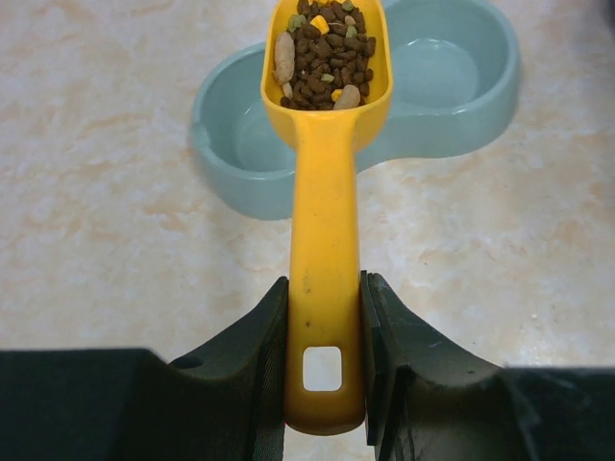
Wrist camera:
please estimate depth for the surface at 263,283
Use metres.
0.358

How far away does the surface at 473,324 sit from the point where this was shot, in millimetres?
321

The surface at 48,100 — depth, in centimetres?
45.7

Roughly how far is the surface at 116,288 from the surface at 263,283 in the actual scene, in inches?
5.2

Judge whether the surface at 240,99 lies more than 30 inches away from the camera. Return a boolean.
false

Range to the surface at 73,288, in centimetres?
38.3

